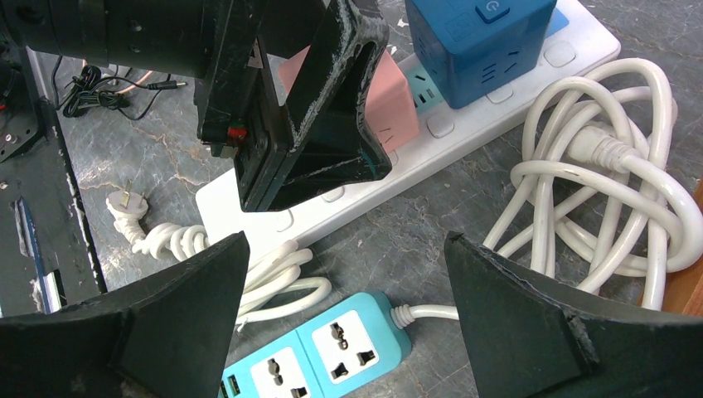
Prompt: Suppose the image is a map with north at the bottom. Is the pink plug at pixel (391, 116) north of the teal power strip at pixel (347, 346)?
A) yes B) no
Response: B

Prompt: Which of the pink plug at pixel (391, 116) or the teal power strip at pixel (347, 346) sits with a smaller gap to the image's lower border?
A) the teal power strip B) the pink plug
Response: A

